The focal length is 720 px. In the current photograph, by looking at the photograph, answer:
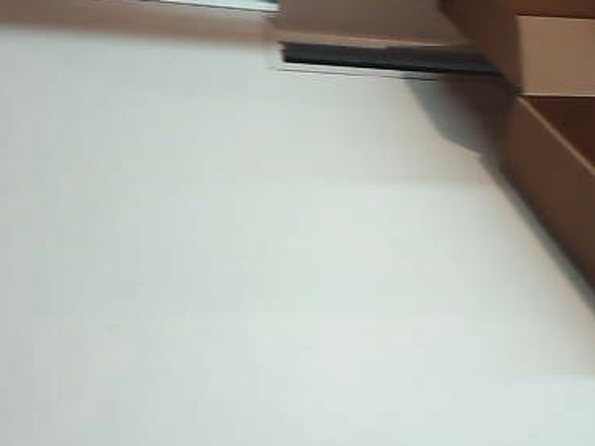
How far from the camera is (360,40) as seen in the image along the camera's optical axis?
73.3cm

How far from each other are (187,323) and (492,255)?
19.5 cm

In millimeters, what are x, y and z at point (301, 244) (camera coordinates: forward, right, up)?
(437, 2, -13)

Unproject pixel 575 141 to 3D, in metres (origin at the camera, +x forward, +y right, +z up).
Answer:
(0.535, 0.212, 0.062)

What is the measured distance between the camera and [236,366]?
1.153 feet

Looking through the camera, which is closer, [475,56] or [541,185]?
[541,185]

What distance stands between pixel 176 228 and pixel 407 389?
0.175 metres

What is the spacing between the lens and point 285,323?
0.378m

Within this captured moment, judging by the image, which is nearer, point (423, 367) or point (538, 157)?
point (423, 367)

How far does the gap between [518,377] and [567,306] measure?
7.4cm

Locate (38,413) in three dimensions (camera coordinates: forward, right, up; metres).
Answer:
(0.321, -0.111, -0.082)

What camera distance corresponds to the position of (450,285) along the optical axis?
417 mm

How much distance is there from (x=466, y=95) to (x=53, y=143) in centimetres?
35.5

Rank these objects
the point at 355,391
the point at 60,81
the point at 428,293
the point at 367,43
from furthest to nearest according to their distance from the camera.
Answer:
the point at 367,43
the point at 60,81
the point at 428,293
the point at 355,391

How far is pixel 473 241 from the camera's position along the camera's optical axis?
1.497 ft

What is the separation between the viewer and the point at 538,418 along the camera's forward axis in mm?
339

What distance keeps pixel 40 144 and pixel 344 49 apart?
0.322m

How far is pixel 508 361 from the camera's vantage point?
369 millimetres

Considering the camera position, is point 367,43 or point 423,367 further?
point 367,43

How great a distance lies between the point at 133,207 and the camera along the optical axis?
1.485 feet

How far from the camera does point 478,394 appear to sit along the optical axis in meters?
0.349

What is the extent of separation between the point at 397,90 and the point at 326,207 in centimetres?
21.0

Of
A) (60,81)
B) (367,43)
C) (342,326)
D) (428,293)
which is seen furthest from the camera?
(367,43)
